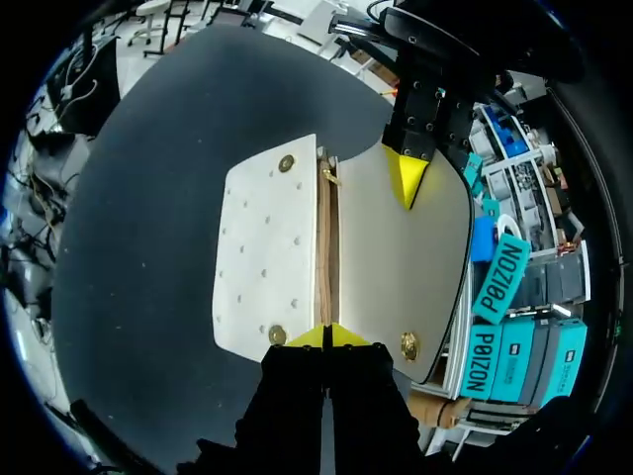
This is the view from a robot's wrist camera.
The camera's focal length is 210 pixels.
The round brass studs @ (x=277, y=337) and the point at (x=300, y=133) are 12.9 inches apart.
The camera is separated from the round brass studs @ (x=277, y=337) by 6.1 inches.
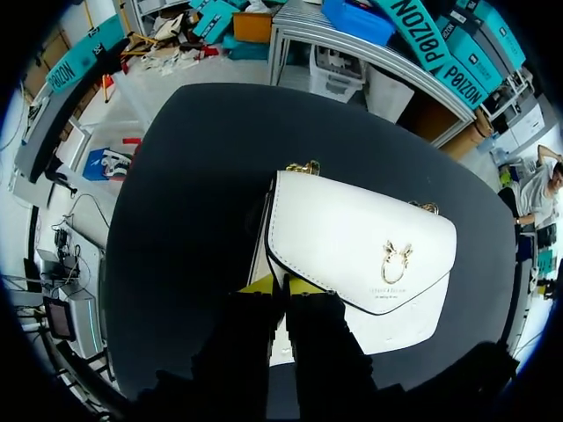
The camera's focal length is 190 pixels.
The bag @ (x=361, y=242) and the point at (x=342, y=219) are 0.8 inches apart.
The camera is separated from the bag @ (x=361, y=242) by 4.4 inches.
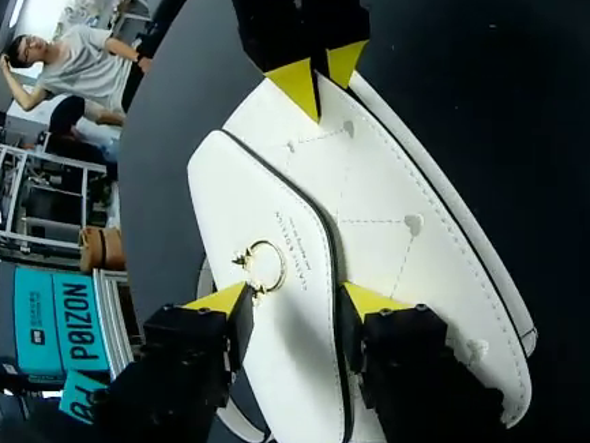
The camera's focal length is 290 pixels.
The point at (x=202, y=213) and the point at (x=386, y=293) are 5.1 inches apart.
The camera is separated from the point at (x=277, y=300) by 5.2 inches.
